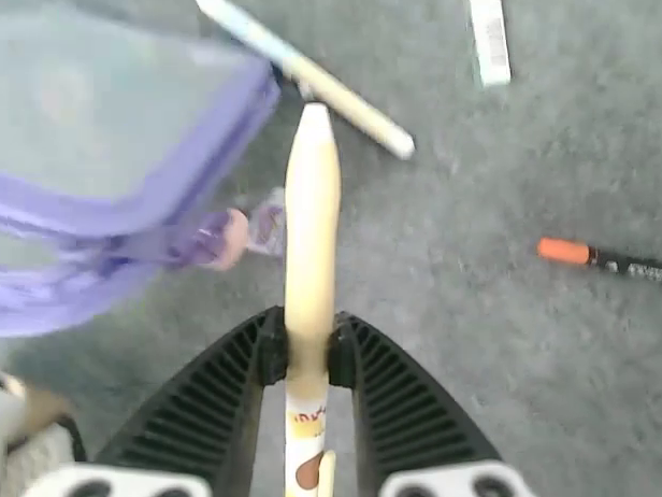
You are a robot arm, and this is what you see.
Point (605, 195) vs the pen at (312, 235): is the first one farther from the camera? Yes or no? yes
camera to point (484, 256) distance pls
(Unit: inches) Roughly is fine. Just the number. 11
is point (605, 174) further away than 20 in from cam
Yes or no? no
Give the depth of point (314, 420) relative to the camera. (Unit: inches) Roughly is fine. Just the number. 5
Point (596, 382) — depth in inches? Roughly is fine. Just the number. 11
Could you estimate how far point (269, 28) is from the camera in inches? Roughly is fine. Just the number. 11
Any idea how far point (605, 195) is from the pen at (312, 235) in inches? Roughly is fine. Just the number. 9
